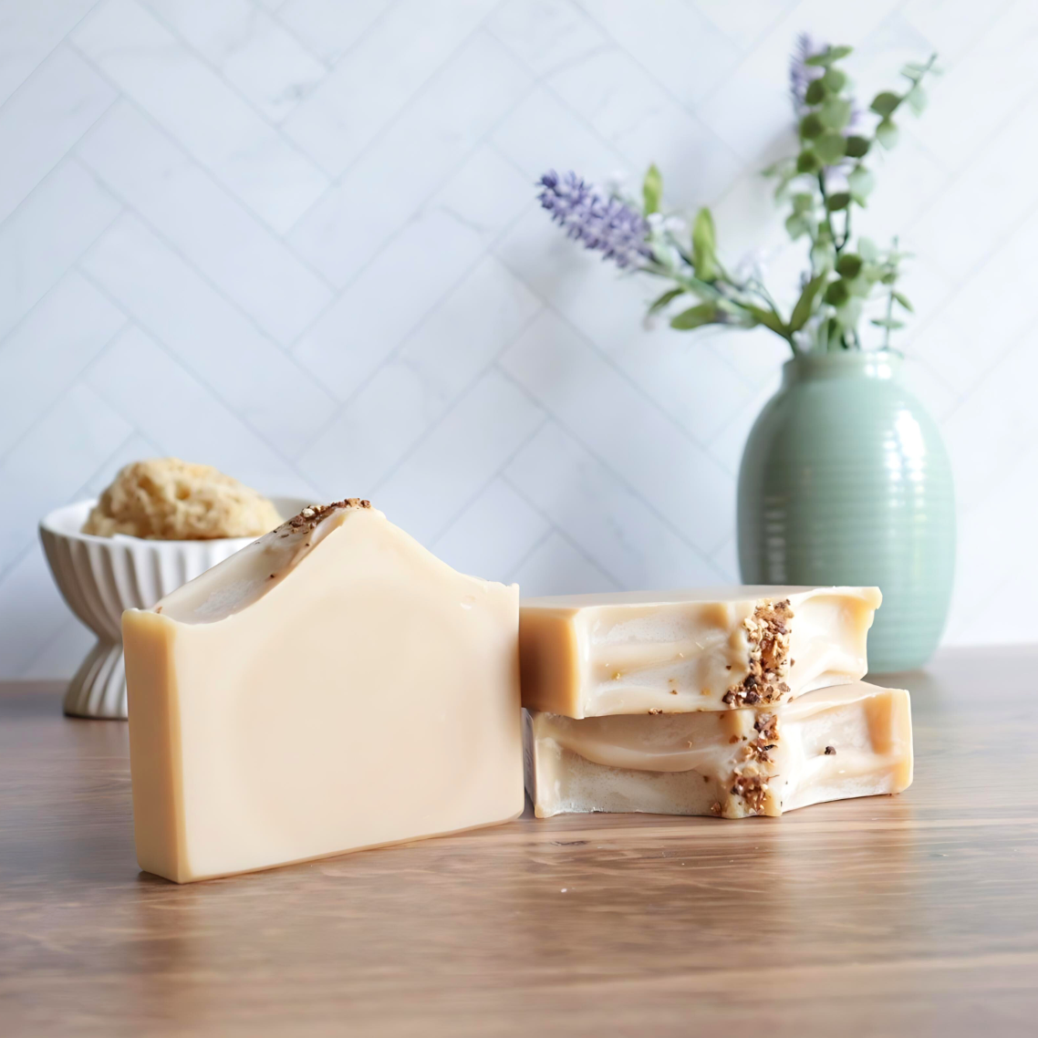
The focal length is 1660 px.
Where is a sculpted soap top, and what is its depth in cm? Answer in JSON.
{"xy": [322, 701], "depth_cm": 39.1}
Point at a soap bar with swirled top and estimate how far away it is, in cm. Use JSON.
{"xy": [722, 756], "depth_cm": 42.0}
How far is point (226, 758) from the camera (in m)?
0.38
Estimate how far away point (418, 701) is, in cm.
40.4
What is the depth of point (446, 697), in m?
0.41
